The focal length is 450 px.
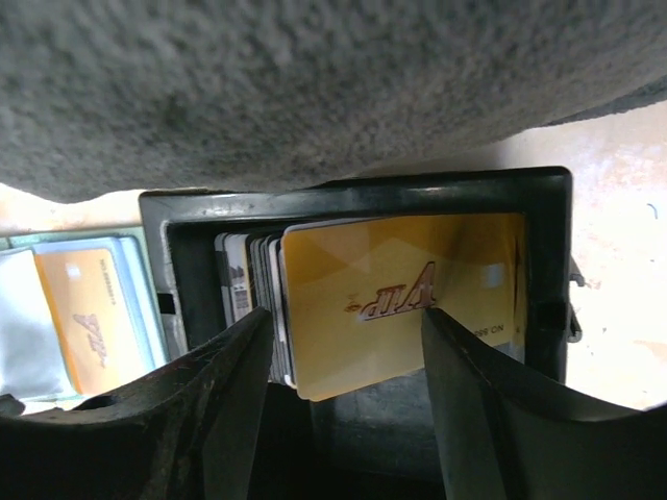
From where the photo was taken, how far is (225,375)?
94mm

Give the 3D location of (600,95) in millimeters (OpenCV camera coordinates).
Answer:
(40, -23, 64)

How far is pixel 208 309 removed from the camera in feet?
0.52

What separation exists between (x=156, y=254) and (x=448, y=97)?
0.12 metres

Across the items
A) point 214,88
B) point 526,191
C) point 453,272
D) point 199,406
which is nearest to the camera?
point 214,88

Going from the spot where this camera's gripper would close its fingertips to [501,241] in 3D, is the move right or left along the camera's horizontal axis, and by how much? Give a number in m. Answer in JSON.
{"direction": "right", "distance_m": 0.043}

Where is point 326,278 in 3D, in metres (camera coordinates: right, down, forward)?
(-0.002, 0.008, 0.129)

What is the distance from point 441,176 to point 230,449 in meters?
0.08

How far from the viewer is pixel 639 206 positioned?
16.0 centimetres

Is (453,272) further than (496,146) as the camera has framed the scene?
No

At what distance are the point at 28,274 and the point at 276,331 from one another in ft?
0.65

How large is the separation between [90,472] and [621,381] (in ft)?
0.64

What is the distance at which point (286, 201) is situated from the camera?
12.5 cm

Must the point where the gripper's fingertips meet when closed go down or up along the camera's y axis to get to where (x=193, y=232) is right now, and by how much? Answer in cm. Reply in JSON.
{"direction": "up", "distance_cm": 2.7}

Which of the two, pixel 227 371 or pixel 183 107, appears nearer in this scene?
pixel 183 107

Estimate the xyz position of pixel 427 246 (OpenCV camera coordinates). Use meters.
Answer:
(0.027, -0.001, 0.130)

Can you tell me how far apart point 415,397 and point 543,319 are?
0.11 metres

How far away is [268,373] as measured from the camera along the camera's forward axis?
0.14 meters

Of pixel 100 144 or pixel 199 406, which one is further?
pixel 199 406

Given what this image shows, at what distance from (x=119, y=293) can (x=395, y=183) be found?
0.18 m

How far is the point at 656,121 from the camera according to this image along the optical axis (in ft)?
0.50

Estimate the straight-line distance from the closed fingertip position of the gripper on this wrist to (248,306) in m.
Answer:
0.04

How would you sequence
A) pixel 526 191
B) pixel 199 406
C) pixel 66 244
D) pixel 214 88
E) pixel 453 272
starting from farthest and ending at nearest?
pixel 66 244 > pixel 453 272 > pixel 526 191 > pixel 199 406 > pixel 214 88

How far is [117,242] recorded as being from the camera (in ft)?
0.78

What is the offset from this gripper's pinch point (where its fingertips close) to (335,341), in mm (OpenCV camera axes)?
(-5, 6, -14)

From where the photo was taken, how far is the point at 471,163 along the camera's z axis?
178 millimetres

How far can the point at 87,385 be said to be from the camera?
26.8 centimetres
